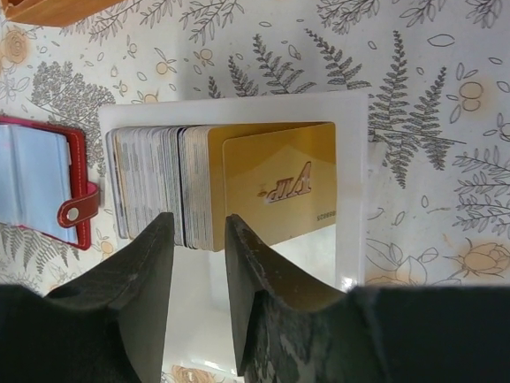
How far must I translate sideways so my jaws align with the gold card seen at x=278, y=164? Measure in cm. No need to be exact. right by 3
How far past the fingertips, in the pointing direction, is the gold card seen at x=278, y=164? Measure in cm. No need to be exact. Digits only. 3
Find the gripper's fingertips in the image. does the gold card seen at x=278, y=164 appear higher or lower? higher
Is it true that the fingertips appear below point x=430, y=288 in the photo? no
